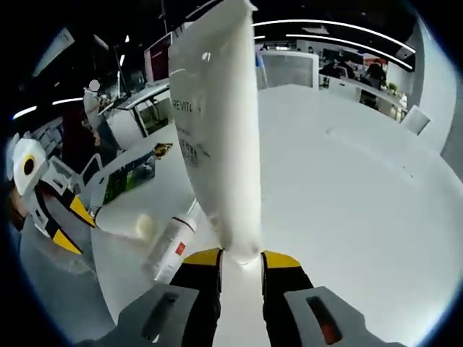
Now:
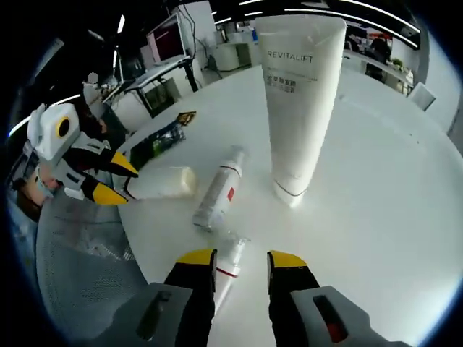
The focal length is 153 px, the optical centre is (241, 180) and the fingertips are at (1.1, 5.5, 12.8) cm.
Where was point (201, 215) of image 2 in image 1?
[148, 268]
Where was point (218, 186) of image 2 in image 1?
[167, 241]
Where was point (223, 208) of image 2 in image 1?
[170, 263]
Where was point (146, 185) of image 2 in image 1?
[113, 220]
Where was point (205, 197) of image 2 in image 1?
[153, 250]
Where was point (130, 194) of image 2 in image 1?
[98, 226]
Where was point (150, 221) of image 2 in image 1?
[114, 258]
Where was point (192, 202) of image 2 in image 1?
[146, 248]
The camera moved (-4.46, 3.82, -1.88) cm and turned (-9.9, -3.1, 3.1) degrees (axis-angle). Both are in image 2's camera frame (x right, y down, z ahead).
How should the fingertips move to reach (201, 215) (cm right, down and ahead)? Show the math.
Match in image 1: (148, 268)
Lens distortion: too large to triangulate
Depth ~ 16.2 cm
Right of the camera ~ -4.4 cm
Down from the camera ~ 3.8 cm
From the fingertips = (right, down, depth) - fingertips = (-4.4, 3.8, 16.2) - (1.1, 5.5, 12.8) = (-5.5, -1.7, 3.4) cm
If I closed now, would that point be between the fingertips? no
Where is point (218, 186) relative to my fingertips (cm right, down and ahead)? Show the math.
Match in image 1: (167, 241)
Lens distortion: too large to triangulate
Depth ~ 17.9 cm
Right of the camera = (x - centre x) * depth / focal length = (218 - 241) * 17.9 / 153 = -2.7 cm
Down from the camera = (y - centre y) * depth / focal length = (186 - 180) * 17.9 / 153 = 0.7 cm
From the fingertips = (right, down, depth) - fingertips = (-2.7, 0.7, 17.9) - (1.1, 5.5, 12.8) = (-3.8, -4.8, 5.1) cm
If I closed now, would that point be between the fingertips? no
